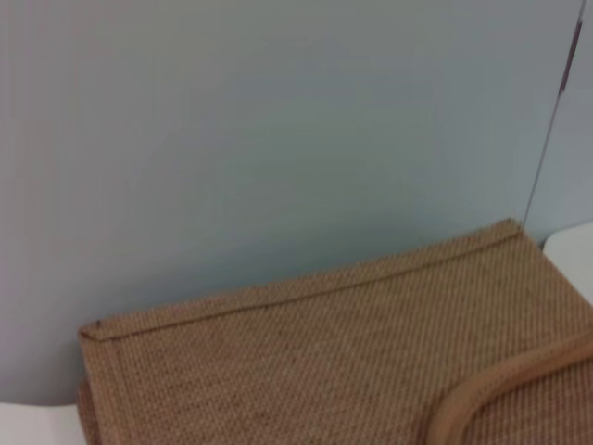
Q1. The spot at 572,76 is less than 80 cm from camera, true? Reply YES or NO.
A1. YES

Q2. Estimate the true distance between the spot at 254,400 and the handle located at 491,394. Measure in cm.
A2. 10.3 cm

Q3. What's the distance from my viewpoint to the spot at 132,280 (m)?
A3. 0.290 m

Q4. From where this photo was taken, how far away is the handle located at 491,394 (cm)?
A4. 24.8 cm

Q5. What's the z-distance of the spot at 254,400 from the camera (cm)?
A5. 24.7 cm

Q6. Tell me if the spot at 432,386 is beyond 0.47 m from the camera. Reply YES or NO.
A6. NO

